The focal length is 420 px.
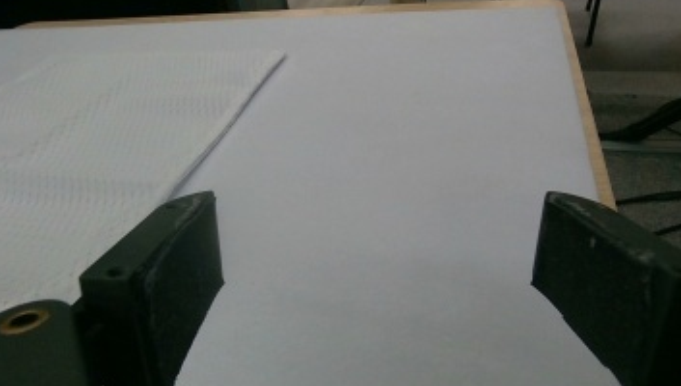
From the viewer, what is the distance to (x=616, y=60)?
1.50 metres

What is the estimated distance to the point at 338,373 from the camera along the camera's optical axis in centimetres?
15.5

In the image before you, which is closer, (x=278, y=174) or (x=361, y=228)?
(x=361, y=228)

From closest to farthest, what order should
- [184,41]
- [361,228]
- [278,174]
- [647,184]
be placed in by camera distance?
[361,228], [278,174], [184,41], [647,184]

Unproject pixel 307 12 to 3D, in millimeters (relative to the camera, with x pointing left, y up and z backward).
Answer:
(36, 200, -471)

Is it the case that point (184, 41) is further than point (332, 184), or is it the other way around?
point (184, 41)

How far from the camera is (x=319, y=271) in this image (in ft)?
0.64

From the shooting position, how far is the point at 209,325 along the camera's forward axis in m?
0.18

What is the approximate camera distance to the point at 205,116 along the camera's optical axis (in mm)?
325

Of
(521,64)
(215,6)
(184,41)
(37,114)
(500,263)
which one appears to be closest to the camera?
(500,263)

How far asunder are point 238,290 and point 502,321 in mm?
115

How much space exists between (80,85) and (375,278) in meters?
0.38

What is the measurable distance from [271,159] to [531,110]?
167 millimetres

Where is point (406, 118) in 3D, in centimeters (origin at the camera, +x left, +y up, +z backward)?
(-4.3, 4.9, -27.7)

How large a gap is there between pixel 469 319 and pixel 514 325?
1.6 centimetres

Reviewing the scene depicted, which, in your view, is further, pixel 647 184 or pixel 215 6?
pixel 215 6

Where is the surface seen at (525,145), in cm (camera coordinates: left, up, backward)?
(-10.6, 2.7, -23.6)

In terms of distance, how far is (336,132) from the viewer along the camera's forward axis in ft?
0.92

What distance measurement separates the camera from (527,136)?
9.55 inches

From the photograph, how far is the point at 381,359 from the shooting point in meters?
0.16

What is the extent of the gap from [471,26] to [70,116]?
1.174 ft

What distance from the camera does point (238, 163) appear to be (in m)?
0.27

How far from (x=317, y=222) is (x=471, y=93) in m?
0.15
